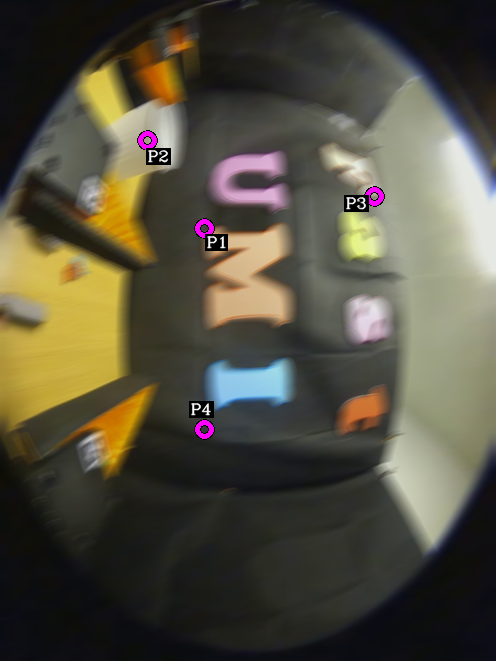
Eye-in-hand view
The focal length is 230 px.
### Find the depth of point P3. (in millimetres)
810

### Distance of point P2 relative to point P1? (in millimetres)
411

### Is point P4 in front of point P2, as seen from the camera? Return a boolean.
false

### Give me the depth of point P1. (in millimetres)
672

